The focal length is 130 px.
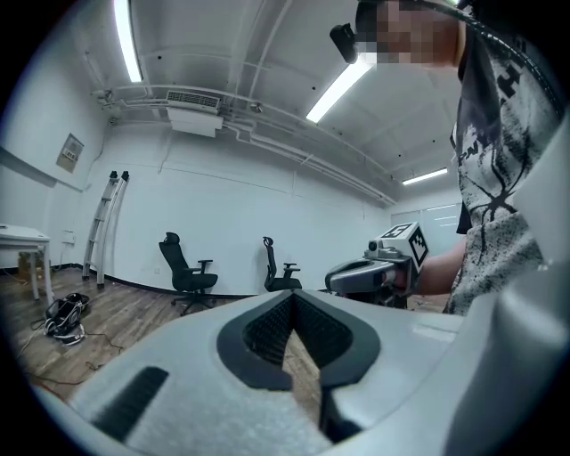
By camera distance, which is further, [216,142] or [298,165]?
[298,165]

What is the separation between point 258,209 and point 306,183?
121.9 cm

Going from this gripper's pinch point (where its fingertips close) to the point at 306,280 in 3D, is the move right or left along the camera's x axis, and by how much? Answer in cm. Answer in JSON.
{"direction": "right", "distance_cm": 34.9}

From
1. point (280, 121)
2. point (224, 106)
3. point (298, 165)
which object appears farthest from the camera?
point (298, 165)

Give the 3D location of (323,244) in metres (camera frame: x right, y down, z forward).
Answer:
(0.752, 0.422, 2.891)

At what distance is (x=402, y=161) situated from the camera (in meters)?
2.948

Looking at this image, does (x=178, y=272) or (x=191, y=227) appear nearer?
(x=178, y=272)

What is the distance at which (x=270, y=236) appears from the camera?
2.412 m

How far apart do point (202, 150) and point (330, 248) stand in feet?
10.690

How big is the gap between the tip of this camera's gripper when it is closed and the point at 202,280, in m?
1.997

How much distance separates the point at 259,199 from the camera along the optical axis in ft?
7.832

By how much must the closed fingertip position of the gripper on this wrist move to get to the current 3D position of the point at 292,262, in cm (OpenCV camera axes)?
(5.3, 66.2, 243.6)

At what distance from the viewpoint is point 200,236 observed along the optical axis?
1.931 metres

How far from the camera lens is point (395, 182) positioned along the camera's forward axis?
12.527ft

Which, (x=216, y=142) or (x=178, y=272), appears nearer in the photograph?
(x=178, y=272)

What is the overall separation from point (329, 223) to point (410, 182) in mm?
2364

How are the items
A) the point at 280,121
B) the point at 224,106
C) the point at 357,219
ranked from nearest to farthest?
the point at 224,106
the point at 280,121
the point at 357,219

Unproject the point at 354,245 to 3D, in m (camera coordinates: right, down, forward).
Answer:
(1.718, 0.529, 3.322)

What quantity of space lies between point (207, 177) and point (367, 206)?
4.130 m

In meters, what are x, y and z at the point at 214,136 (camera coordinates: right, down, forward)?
(-1.326, -1.565, 1.946)

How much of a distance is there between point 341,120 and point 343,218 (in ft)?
7.353

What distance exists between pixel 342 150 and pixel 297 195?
165.4 centimetres

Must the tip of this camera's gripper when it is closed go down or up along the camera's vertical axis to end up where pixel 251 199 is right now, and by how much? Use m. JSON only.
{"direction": "up", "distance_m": 0.522}

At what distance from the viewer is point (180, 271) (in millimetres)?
1411

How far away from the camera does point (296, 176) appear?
9.043ft

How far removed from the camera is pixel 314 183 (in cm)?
294.5

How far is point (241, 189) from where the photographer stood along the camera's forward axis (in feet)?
7.434
